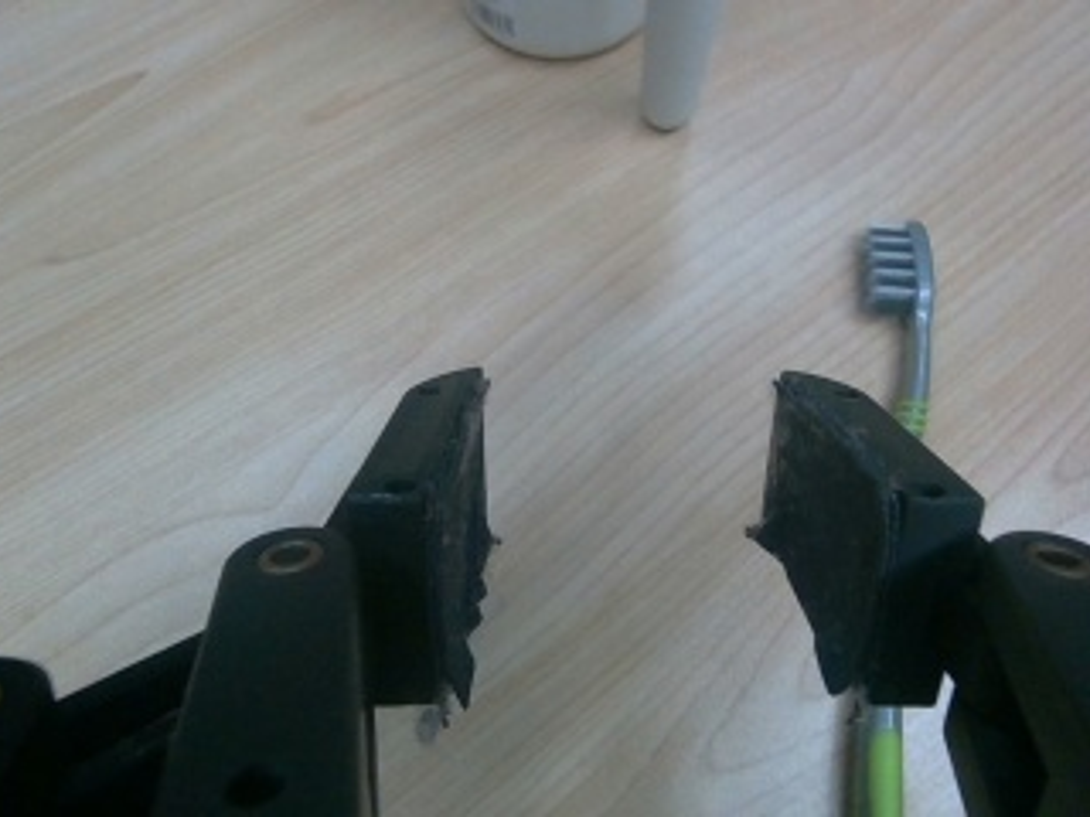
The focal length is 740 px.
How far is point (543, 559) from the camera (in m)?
0.189
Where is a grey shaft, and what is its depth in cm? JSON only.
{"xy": [669, 35], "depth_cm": 20.0}
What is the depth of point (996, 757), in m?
0.067
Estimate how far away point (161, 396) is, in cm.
20.8
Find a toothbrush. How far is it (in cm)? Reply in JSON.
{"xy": [894, 246], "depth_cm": 20.5}
